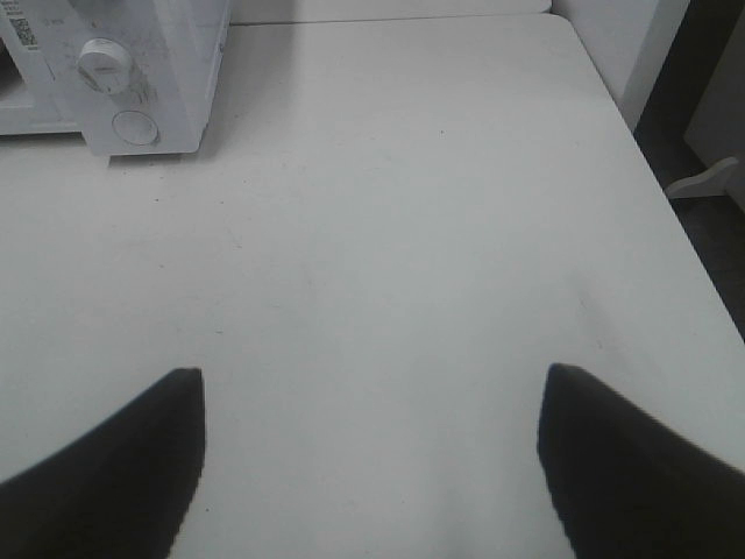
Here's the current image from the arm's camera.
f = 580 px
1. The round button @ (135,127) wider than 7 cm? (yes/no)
No.
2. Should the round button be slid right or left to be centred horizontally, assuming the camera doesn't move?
right
